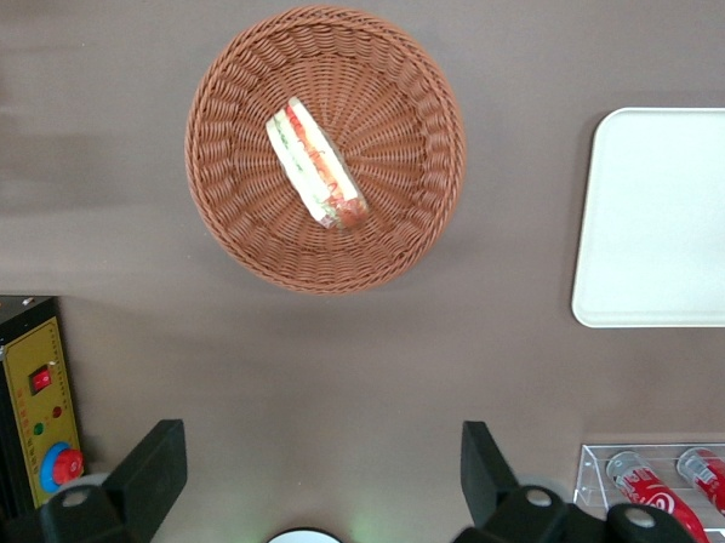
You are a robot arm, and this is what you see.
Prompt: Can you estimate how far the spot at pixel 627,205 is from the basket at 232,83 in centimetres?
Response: 47.4 centimeters

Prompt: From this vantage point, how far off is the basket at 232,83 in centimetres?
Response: Approximately 49.1 centimeters.

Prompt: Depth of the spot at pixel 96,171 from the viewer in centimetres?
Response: 54.8 centimeters or so.

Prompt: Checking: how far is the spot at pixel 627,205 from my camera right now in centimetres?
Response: It's 56.3 centimeters away.

